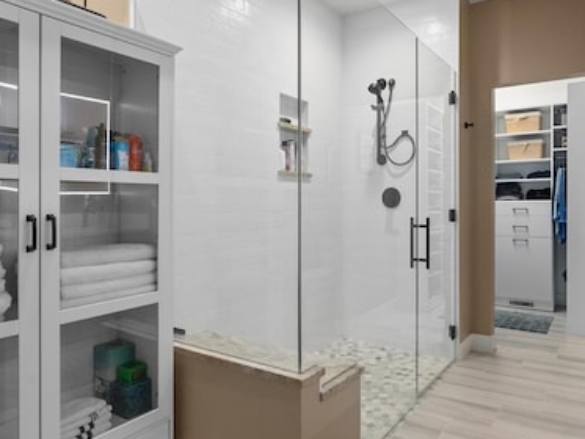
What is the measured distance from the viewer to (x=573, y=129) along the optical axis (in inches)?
149

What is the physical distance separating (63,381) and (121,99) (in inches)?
42.5

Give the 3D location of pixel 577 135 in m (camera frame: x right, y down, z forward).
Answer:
(2.62, -0.77, 3.75)

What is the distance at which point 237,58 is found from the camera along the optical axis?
211cm

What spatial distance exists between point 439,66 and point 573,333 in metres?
2.69

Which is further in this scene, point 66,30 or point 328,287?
point 328,287

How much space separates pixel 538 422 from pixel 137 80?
8.51 ft

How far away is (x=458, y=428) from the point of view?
2288 millimetres

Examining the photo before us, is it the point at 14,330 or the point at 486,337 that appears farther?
the point at 486,337

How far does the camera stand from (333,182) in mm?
2116

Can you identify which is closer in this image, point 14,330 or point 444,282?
point 14,330

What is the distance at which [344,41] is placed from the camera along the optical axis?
2.26 metres

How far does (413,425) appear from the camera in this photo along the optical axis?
7.73 feet

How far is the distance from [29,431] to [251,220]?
40.9 inches

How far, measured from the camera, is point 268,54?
1.97 meters

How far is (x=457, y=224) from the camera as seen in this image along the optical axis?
325cm

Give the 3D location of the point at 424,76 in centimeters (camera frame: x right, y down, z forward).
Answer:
(88, -95, 285)

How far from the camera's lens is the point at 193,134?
2140 mm

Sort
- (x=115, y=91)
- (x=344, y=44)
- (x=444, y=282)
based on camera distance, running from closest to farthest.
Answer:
(x=115, y=91) → (x=344, y=44) → (x=444, y=282)

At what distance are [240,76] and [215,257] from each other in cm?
84

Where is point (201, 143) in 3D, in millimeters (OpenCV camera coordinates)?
(-400, -353, 2140)

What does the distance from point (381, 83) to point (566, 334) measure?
2946 mm

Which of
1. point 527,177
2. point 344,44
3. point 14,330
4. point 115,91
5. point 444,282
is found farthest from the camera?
point 527,177
